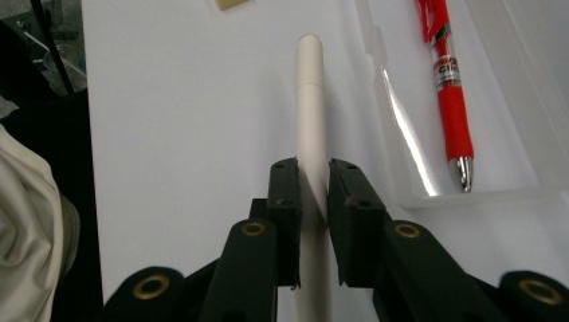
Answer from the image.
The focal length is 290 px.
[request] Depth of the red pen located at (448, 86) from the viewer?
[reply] ~14.9 centimeters
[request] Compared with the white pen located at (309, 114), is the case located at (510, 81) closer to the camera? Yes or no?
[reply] no
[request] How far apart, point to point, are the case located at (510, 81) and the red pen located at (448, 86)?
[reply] ~4.2 centimeters
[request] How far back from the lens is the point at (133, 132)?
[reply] ~16.6 centimeters
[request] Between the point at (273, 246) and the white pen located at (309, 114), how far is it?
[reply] ~5.8 centimeters
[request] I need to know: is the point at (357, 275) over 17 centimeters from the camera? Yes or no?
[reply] no
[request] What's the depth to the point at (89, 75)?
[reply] ~18.3 centimeters
